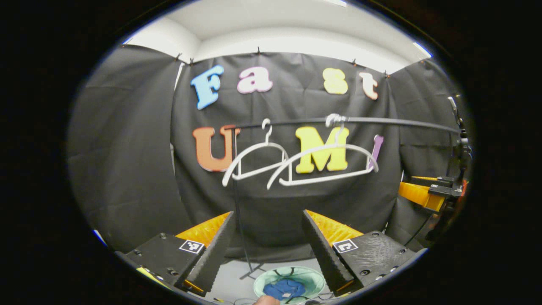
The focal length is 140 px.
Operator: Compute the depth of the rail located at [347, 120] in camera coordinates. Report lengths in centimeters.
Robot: 27.2 cm.
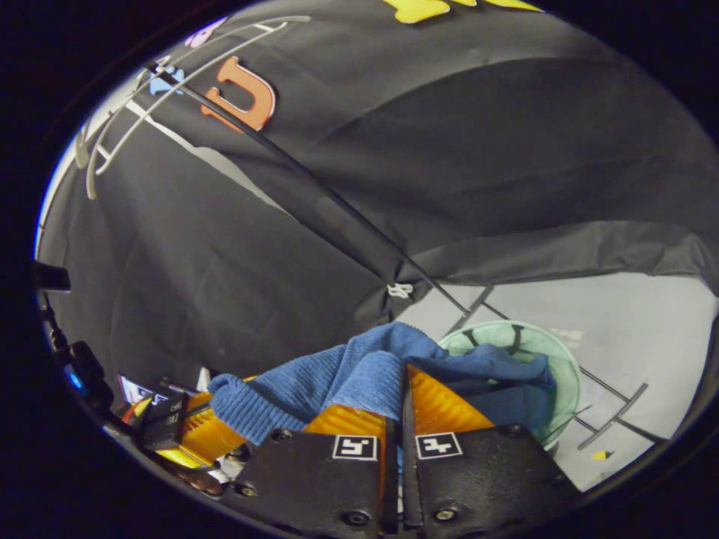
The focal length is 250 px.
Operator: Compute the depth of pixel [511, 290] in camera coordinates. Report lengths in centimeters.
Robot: 81.1 cm.
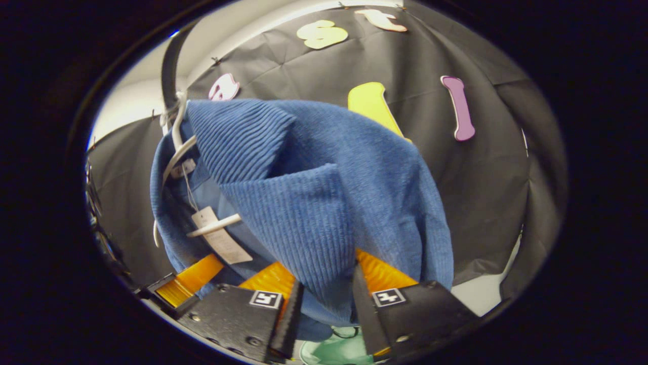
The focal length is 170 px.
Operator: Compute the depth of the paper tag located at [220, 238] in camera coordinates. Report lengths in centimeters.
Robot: 14.2 cm.
